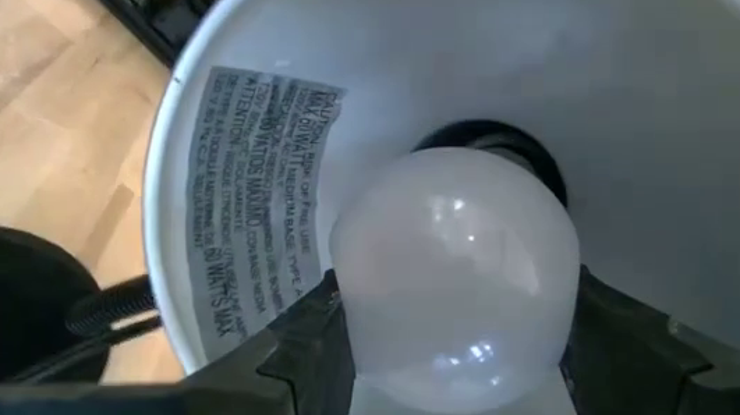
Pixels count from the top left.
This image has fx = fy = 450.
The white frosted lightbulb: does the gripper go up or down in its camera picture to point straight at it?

up

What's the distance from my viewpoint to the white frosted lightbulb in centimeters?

8.5 centimetres

